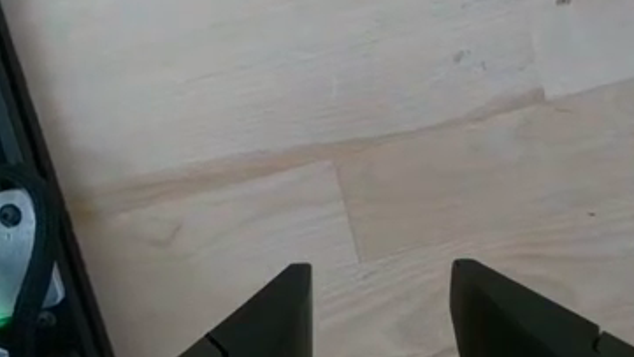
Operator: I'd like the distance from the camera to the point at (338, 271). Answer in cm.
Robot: 25 cm
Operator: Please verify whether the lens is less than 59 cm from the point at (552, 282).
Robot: yes
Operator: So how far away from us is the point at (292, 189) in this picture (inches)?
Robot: 10 in
